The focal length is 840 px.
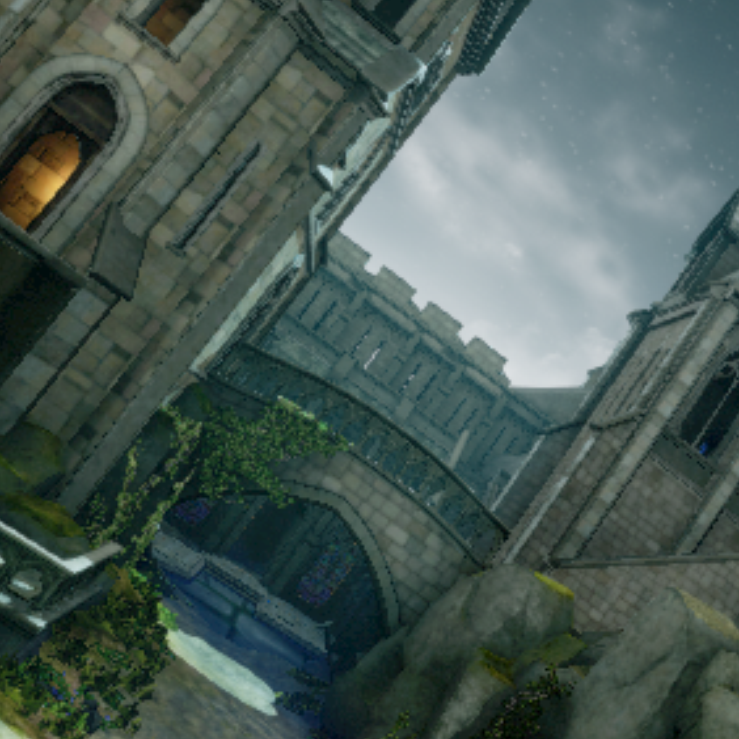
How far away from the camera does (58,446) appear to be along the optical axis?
18646 mm

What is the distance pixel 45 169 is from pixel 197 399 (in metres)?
9.31

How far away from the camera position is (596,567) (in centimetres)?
2344

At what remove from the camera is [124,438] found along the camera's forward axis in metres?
19.0

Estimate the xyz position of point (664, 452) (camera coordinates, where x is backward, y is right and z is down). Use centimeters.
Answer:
(-2667, 992, 280)

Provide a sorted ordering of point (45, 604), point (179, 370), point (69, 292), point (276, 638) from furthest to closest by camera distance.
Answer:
point (276, 638) → point (179, 370) → point (69, 292) → point (45, 604)

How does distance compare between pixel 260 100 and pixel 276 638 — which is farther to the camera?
pixel 276 638

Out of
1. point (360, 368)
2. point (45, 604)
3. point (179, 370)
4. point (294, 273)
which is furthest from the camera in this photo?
point (360, 368)

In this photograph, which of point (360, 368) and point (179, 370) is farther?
point (360, 368)

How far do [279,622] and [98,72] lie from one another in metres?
21.7

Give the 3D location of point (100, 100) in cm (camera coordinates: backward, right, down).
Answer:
(-1974, -543, -552)

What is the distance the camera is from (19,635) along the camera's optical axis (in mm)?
14287

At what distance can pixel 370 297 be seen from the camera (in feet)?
148

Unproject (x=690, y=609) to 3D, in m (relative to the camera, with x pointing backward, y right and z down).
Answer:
(-17.11, 7.07, 5.30)

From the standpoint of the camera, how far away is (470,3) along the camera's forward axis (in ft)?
73.6

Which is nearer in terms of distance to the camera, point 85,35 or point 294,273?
point 85,35

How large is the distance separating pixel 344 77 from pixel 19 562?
12476 millimetres

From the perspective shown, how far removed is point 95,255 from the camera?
18419 mm

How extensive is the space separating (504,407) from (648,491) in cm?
1908

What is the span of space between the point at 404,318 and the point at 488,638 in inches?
1061

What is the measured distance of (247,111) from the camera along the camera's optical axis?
66.5ft

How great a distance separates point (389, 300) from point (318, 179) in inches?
1003

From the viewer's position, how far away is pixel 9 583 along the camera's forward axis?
14.5m
